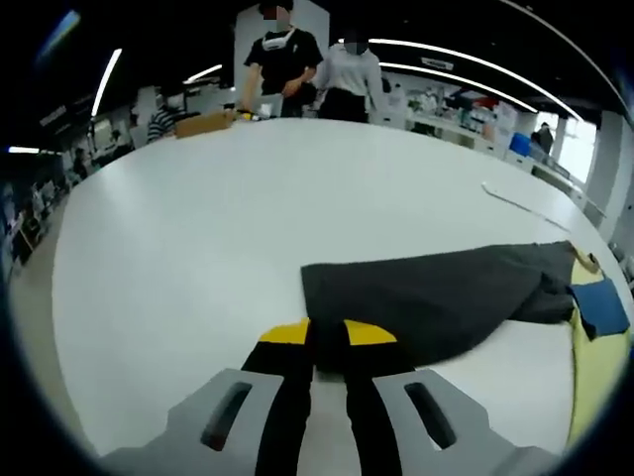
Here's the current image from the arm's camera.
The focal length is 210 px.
Q1. what depth is pixel [389, 251] at
Use cm. No need to be exact.
A1. 19

Q2. From the camera, how far is pixel [414, 105] (cm)? No need to be exact.
A2. 434

Q3. Estimate the camera's range to pixel [332, 378]. Use cm. No need to be exact.
A3. 10

Q4. Is pixel [423, 303] nearer to the point the photo was taken from than pixel [220, 278]?
A4. yep

Q5. Measure how far pixel [220, 278] and pixel [389, 251] are from each other. Use cm. No need to be exact.
A5. 15

Q6. From where this photo was taken, how far away is pixel [167, 295] (cm)? No need to be exact.
A6. 13

Q7. Give me the depth of pixel [342, 271]. Use cm. No need to be exact.
A7. 16

